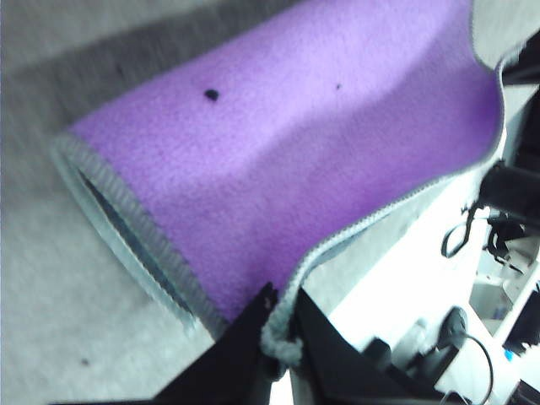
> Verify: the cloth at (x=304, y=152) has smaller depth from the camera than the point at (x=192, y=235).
no
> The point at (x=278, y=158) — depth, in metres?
around 0.17 m
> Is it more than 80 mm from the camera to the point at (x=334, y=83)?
yes
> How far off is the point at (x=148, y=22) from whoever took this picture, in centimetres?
around 13 cm
